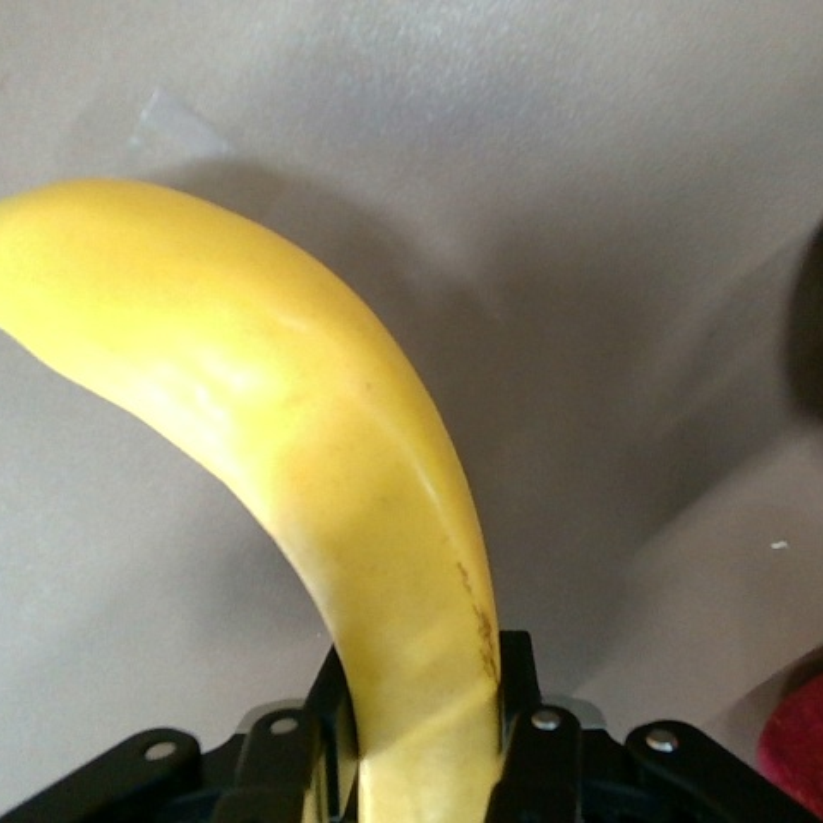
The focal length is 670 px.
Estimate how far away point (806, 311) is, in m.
0.153
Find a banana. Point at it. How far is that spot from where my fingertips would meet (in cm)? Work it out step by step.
Where the fingertips would meet: pixel (433, 670), depth ≈ 16.4 cm
Banana: pixel (174, 307), depth ≈ 9.4 cm
Forward = object depth - fingertip depth = 9.4 - 16.4 = -7.0 cm
Right of the fingertips ≈ -3.3 cm
Down from the fingertips ≈ -7.8 cm
Straight-line distance = sqrt(forward^2 + right^2 + down^2) = sqrt((-7.0)^2 + (-3.3)^2 + (-7.8)^2) = 11.0 cm
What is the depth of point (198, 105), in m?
0.132
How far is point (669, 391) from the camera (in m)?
0.160
